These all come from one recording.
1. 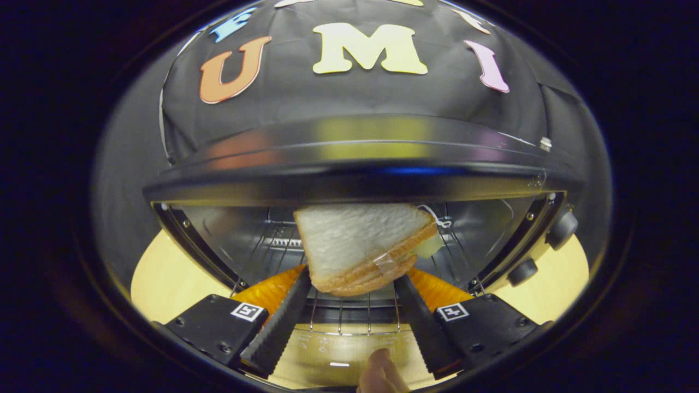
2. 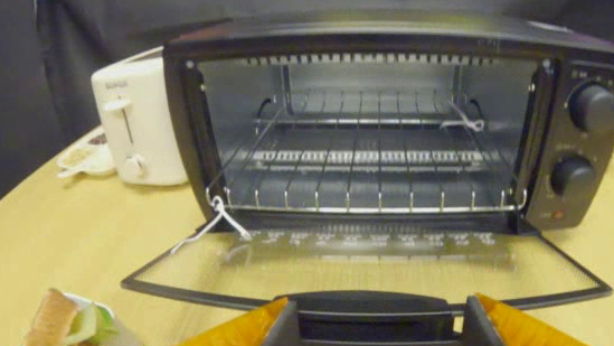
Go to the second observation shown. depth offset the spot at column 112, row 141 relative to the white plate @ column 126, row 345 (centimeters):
18.9
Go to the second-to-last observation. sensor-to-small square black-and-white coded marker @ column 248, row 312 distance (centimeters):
5.8
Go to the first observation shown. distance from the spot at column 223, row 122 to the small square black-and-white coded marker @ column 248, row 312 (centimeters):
62.6
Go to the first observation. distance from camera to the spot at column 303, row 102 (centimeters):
41.0
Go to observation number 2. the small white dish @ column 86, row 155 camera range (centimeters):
46.5
